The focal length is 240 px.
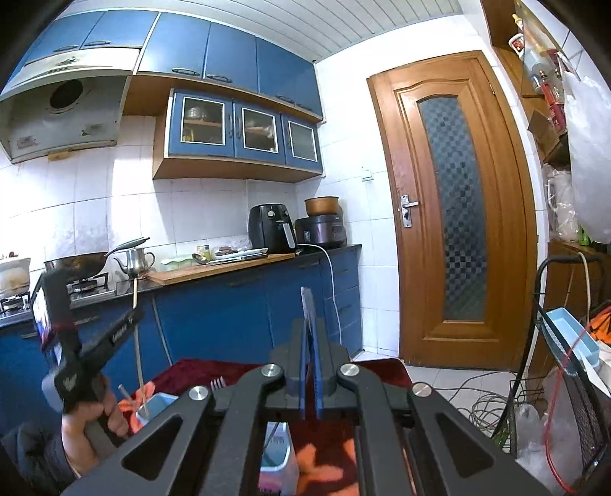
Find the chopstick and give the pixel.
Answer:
(138,355)

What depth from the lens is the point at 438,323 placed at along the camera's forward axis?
3.851 ft

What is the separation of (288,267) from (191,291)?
1.559 feet

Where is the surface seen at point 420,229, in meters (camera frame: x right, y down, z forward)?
(0.620, -0.196, 1.160)

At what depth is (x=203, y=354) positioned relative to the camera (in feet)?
2.534

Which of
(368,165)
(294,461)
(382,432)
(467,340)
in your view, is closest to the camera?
(382,432)

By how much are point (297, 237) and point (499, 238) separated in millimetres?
1213

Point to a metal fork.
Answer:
(307, 305)

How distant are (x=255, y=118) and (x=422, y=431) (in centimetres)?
147.2

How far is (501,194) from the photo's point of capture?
849mm

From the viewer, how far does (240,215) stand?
145.8 centimetres

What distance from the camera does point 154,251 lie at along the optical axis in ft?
3.485

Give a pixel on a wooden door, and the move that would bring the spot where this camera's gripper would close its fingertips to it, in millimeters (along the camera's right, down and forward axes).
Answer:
[451,214], offset (768, -307, 924)

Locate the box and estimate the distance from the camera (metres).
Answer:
(157, 406), 0.228 metres

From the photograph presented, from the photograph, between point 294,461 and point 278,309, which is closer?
point 294,461

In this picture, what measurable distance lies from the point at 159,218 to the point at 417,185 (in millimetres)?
1419

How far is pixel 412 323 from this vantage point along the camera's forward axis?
127.1 centimetres

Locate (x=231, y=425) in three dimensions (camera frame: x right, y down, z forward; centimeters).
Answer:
(-2.1, 4.5, 5.2)

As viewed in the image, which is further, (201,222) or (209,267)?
(201,222)

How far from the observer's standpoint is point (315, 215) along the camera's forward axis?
1.458 metres

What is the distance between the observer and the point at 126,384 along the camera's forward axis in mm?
540
